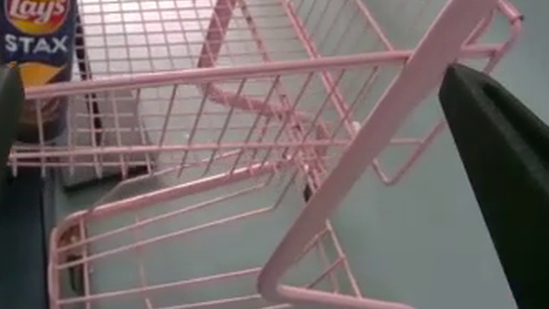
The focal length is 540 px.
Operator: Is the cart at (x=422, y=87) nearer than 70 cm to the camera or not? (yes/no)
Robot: yes
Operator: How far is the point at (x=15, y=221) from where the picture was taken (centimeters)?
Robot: about 97.4 cm
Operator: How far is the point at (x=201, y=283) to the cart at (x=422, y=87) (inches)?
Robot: about 28.5 in
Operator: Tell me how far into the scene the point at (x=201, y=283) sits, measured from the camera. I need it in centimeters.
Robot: about 105.0 cm
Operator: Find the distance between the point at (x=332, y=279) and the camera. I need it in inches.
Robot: about 45.1 in
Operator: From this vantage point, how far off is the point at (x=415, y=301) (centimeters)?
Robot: about 121.2 cm
